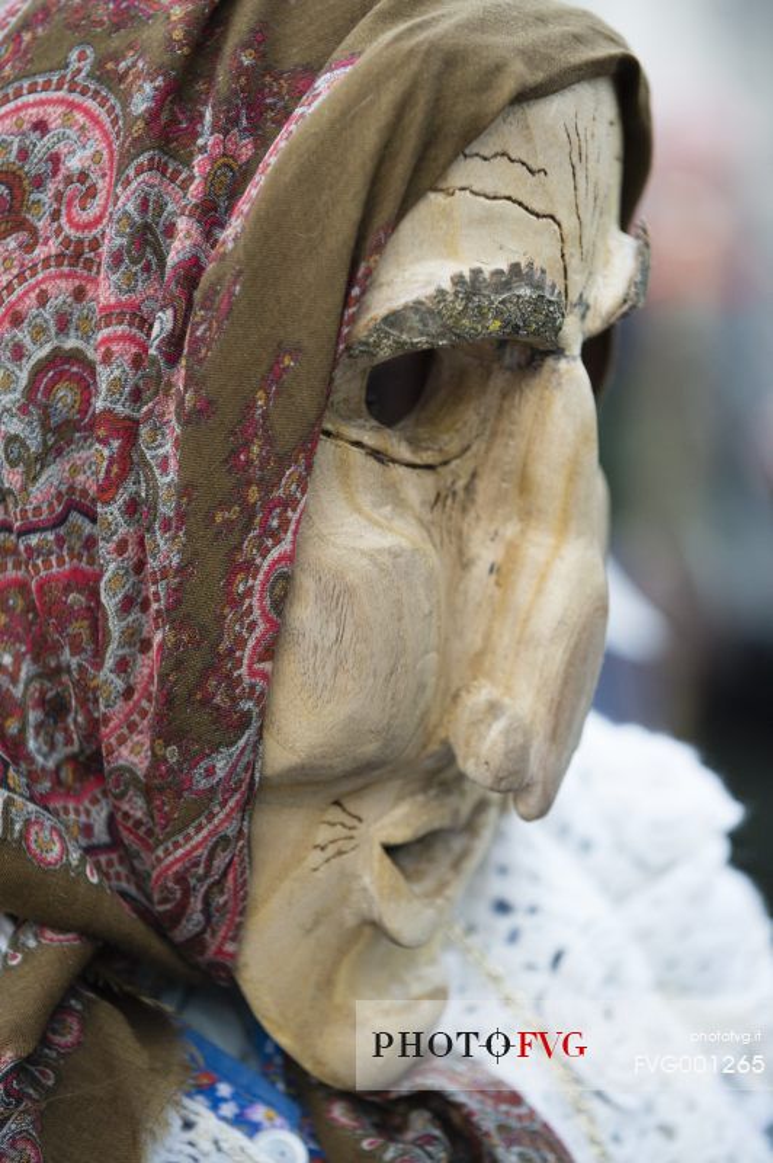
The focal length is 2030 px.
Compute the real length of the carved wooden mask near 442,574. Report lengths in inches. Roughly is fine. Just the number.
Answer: 10
